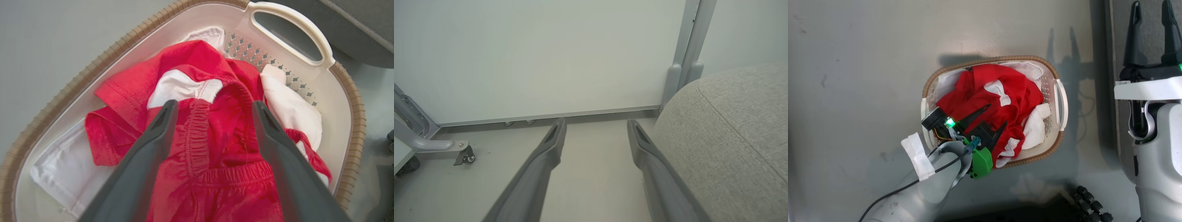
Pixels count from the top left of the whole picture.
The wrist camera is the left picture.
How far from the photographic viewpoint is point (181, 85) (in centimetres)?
15.4

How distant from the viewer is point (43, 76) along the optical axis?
0.285m

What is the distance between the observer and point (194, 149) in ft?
0.458

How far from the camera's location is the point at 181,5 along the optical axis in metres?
0.168

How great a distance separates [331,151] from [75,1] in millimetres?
458

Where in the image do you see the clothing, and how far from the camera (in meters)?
[125, 91], 0.154 meters

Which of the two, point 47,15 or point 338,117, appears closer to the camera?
point 338,117

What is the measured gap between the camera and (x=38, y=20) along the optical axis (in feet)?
1.024

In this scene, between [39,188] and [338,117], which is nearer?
[39,188]

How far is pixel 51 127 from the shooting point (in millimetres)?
148

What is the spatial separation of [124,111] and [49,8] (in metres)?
0.327

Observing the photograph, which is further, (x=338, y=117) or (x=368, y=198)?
(x=368, y=198)

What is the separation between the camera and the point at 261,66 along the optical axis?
22.5cm

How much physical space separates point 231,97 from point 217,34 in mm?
93

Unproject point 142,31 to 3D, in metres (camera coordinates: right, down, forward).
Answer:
(-0.047, -0.069, 0.159)

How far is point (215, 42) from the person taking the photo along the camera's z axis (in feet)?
0.727

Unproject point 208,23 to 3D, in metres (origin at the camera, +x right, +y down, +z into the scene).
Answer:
(0.013, -0.101, 0.207)

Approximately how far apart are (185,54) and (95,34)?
0.231 m
